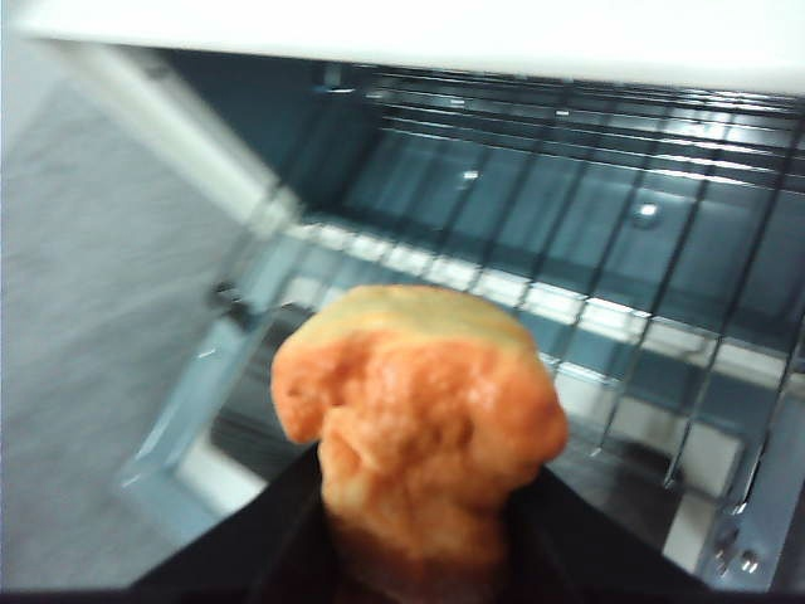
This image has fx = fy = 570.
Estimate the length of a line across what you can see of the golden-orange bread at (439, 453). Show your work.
True size ≈ 5.1 cm
Opposite edges: (361, 287), (496, 572)
Apparent size = sqrt((496 - 361)^2 + (572 - 287)^2) = 315 px
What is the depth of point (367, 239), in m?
0.32
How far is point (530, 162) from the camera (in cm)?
31.7
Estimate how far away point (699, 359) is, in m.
0.24
